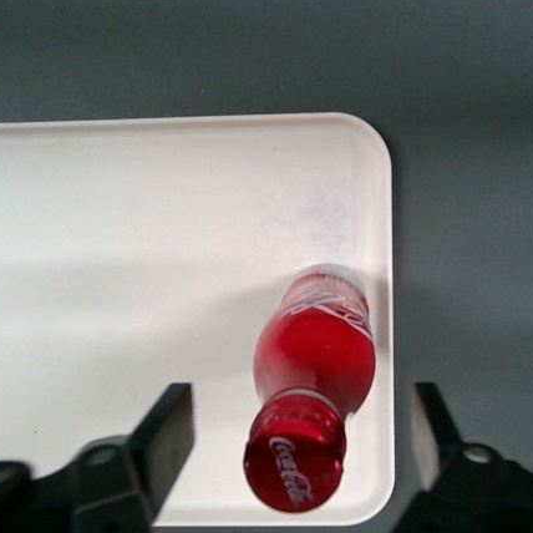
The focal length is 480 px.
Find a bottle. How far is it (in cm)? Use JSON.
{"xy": [314, 353], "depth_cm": 17.7}
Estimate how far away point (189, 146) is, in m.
0.301
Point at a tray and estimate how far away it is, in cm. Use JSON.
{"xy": [110, 260], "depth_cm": 30.8}
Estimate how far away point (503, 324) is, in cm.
30.9
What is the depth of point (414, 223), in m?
0.304
